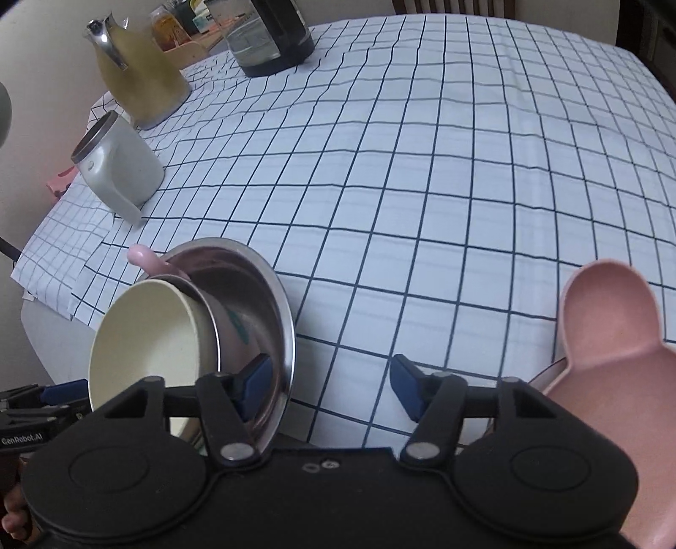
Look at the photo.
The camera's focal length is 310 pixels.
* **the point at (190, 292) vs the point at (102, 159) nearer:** The point at (190, 292)
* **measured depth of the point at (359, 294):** 23.8 cm
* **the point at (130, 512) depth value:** 3.3 cm
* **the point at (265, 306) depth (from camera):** 19.7 cm
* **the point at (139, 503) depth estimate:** 3.6 cm
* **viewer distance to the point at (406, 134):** 28.9 cm
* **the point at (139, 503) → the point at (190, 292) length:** 14.0 cm
